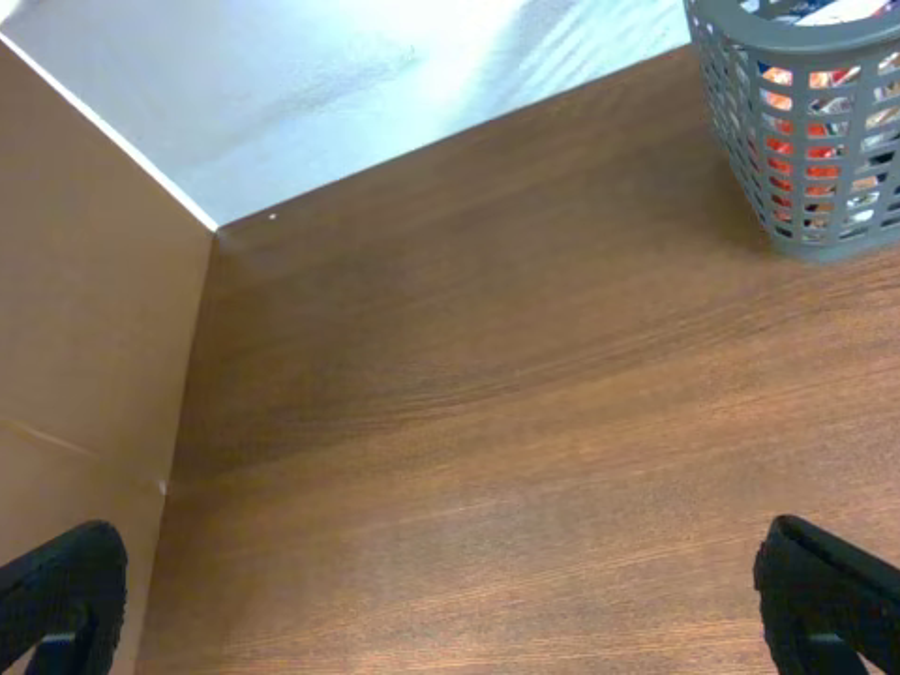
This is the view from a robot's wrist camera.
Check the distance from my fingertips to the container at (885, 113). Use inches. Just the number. 17.6
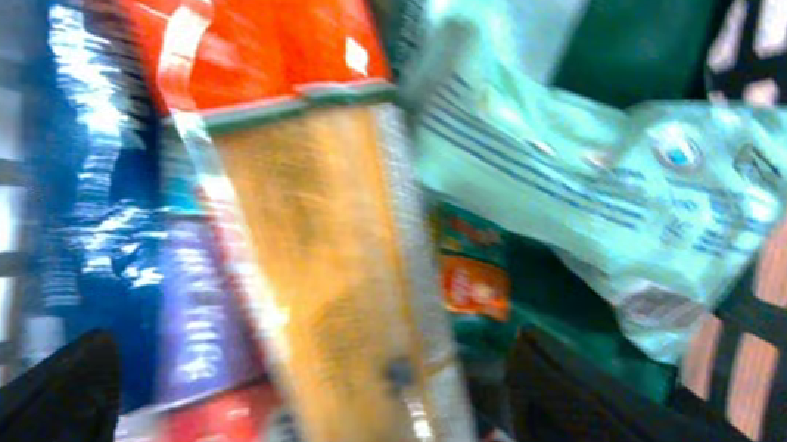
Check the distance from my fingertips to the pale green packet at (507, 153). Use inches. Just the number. 3.1
